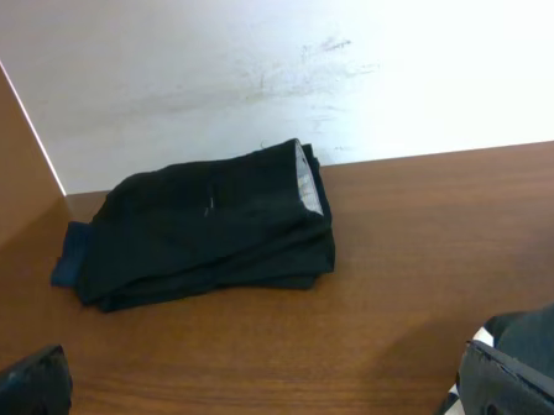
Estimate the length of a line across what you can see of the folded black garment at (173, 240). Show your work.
Real size ≈ 33.5 cm
Edge pixels: (56, 265), (329, 207)
Size in the image = √((329 − 56)² + (265 − 207)²) = 279 px
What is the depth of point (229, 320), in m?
0.370
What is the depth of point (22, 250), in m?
0.593
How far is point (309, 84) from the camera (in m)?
0.575
